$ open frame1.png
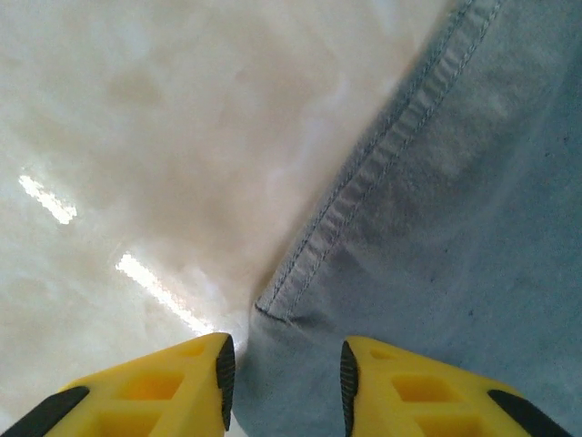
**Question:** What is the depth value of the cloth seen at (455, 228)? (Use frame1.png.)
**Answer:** It's 12.8 cm away.

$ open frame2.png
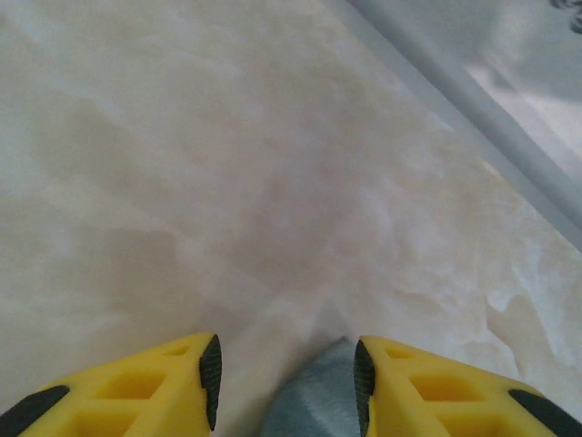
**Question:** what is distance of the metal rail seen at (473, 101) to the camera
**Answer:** The depth is 15.7 cm.

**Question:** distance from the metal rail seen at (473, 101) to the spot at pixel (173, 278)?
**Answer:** 14.6 cm or so.

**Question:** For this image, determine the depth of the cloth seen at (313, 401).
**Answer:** Somewhere near 10.6 cm.

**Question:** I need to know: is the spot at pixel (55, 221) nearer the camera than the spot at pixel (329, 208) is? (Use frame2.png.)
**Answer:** yes

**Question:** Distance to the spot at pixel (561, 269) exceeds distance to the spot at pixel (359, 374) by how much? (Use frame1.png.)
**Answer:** Estimated 7.1 cm.

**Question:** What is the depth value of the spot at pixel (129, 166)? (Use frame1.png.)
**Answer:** 10.3 cm, roughly.

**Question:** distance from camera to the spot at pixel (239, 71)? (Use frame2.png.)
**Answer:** Roughly 11.0 cm from the viewpoint.

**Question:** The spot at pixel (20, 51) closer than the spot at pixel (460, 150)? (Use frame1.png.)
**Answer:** yes

